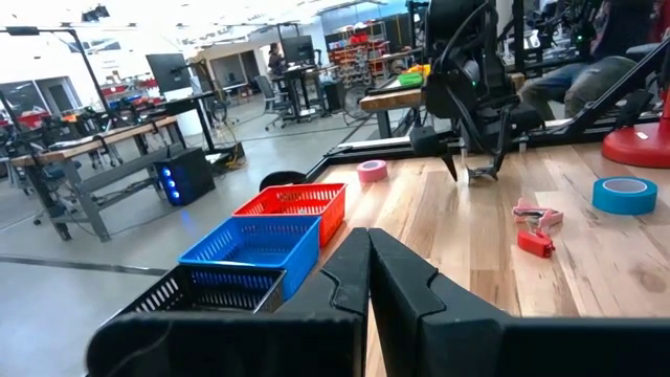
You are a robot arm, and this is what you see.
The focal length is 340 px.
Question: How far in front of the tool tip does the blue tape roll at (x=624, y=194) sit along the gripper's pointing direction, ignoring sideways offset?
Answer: 27.5 cm.

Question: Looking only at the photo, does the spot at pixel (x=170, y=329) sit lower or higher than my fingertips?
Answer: Lower.

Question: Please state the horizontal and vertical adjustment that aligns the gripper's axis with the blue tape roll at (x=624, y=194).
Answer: Right: 32.7 cm, then down: 8.2 cm.

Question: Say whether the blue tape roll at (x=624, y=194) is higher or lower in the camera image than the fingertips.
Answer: Higher.

